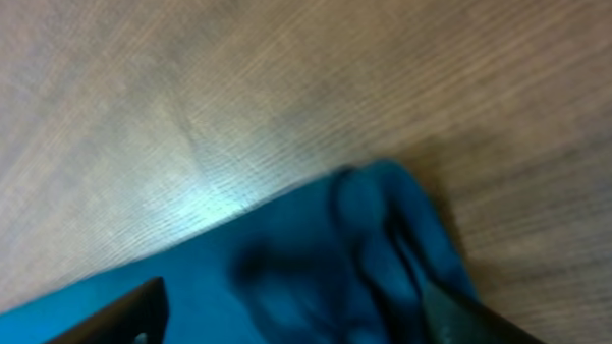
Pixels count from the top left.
[request] Point x=229, y=61 or point x=508, y=226: which one is nearer the camera? Answer in JSON.
[reply] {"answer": "point x=508, y=226"}
[request] how far past point x=231, y=179 is point x=48, y=152, depth-wise
In inches, please. Answer in JSON.
[reply] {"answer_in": 3.0}
[request] Compare the depth of point x=503, y=93 and point x=91, y=203; which is closer to the camera? Answer in JSON.
[reply] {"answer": "point x=503, y=93"}
